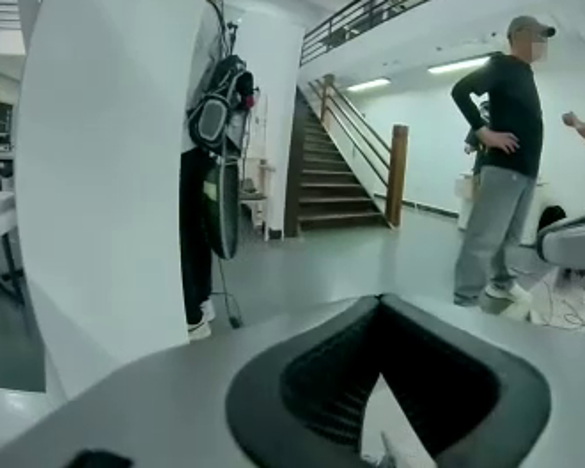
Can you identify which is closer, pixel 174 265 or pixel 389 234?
pixel 174 265

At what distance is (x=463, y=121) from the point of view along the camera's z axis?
9.983 feet

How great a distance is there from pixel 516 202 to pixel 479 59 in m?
2.48

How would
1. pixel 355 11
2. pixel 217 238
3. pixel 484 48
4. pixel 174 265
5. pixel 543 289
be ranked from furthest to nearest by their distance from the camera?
1. pixel 355 11
2. pixel 484 48
3. pixel 543 289
4. pixel 217 238
5. pixel 174 265

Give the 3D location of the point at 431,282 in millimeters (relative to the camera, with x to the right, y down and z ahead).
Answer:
(928, 371, 1705)

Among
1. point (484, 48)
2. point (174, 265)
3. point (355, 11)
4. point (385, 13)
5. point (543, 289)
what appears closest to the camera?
point (174, 265)

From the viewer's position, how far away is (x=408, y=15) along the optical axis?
2279 mm

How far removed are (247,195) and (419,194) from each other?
2.95 meters

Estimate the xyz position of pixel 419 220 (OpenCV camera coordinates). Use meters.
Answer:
(1.675, -0.134, 3.342)

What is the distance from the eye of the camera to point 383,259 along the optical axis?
2.13 metres

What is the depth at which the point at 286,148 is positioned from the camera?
2324mm

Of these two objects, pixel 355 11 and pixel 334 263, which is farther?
pixel 355 11

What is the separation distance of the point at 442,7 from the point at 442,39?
0.52 meters

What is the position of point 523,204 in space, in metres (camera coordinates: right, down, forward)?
(1.196, -0.101, 1.075)

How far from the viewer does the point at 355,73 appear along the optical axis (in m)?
4.08

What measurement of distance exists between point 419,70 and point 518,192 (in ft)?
12.19

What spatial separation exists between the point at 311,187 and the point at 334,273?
1.50 m

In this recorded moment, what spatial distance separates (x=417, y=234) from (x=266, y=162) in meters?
1.77

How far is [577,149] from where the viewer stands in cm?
181.7

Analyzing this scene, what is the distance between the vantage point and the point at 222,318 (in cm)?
138.3

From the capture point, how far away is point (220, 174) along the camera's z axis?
3.506 feet

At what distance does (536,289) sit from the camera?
146.6cm

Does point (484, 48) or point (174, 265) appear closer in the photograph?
point (174, 265)
